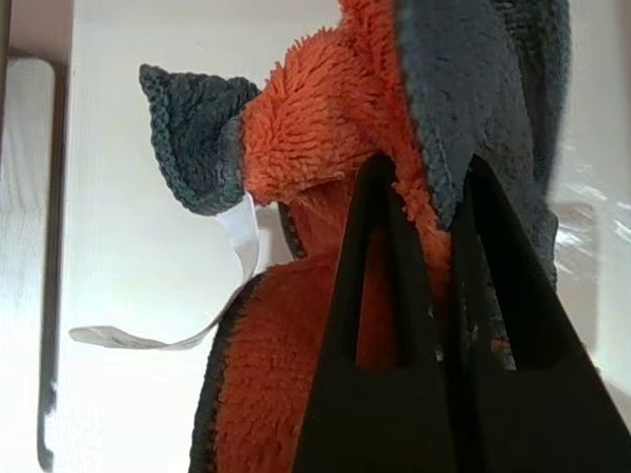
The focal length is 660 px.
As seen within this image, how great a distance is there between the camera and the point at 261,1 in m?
0.27

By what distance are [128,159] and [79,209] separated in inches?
1.04

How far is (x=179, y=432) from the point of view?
0.822ft

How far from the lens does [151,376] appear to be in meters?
0.25

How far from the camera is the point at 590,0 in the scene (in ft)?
0.84

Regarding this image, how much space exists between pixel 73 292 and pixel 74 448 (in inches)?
2.21

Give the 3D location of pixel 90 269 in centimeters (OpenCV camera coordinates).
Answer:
(-8.5, 1.2, 25.8)

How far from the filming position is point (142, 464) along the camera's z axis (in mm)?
248

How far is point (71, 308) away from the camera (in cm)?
25.7

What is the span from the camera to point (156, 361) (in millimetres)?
253

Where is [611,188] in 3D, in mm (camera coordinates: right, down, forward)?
(119, -19, 257)

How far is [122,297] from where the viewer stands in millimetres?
256

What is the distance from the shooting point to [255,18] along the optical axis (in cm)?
27.1

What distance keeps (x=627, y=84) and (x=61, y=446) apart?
0.26 metres

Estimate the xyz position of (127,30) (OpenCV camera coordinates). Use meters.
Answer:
(-0.076, -0.084, 0.270)
